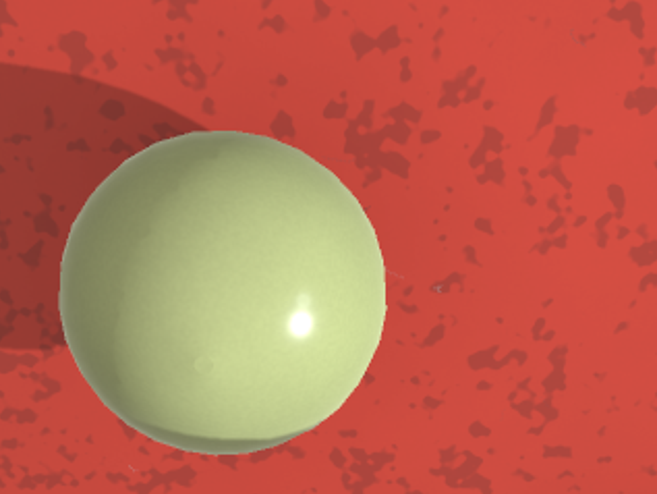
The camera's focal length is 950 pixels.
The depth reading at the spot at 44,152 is 0.191 m.
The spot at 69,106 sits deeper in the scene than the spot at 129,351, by 0.043 m.
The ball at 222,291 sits 0.141 m from the camera.
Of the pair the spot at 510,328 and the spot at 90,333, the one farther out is the spot at 510,328.
